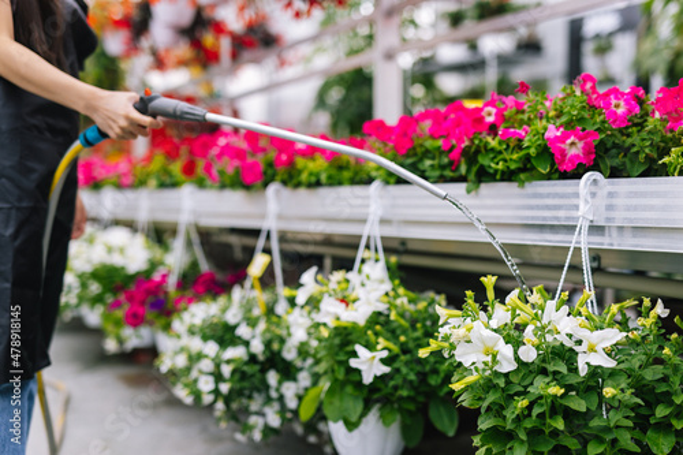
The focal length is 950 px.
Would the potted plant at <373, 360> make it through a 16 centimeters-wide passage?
No

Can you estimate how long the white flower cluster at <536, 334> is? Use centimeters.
35.8 centimeters

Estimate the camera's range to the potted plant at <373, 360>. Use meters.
1.827 meters

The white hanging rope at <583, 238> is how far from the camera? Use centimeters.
160.1 centimeters

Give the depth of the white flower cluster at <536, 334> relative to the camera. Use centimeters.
150.5 centimeters

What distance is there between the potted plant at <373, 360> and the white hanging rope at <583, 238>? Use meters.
0.476 meters

